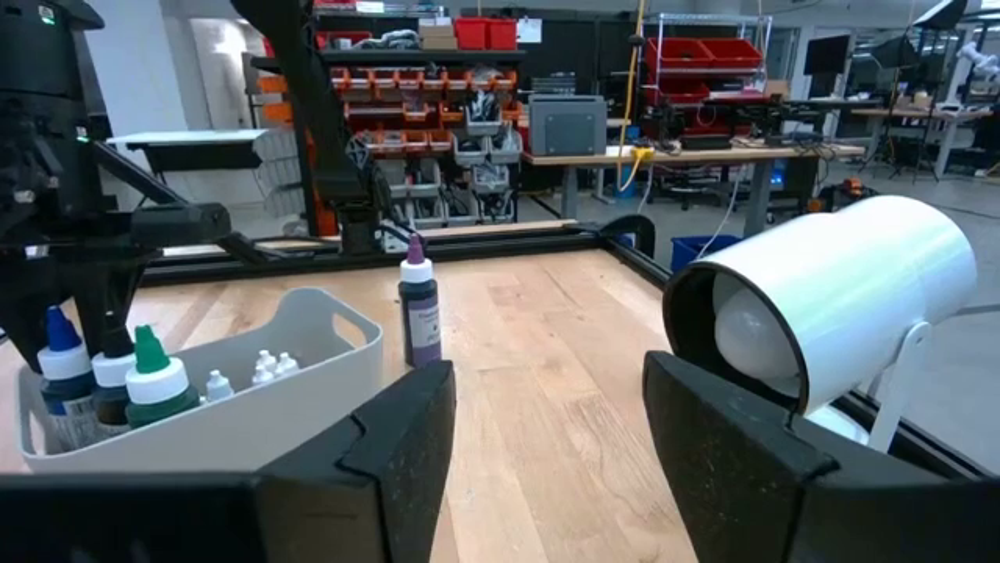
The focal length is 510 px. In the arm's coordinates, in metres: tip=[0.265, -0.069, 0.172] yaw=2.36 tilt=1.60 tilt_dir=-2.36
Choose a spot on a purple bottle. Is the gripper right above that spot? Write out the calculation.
Purple bottle: pixel (417, 286)
Spot straight below the gripper: below the image
Error right in the image ≈ -0.086 m
Error up in the image ≈ 0.316 m
Image right, in the arm's axes = (cos(yaw), sin(yaw)) = (cos(2.36), sin(2.36)) = (-0.710, 0.704)
Image up, in the arm's axes = (-sin(yaw), cos(yaw)) = (-0.704, -0.710)
Move = error right * image right + error up * image up = -0.086 * (-0.710, 0.704) + 0.316 * (-0.704, -0.710) = (-0.161, -0.285) m
New position = tip + move = (0.265, -0.069) + (-0.161, -0.285) = (0.104, -0.354) m
Length of the move = sqrt((-0.161)^2 + (-0.285)^2) = 0.327 m
Lined up (within 0.02 m)? 0.327 >= 0.02, so no
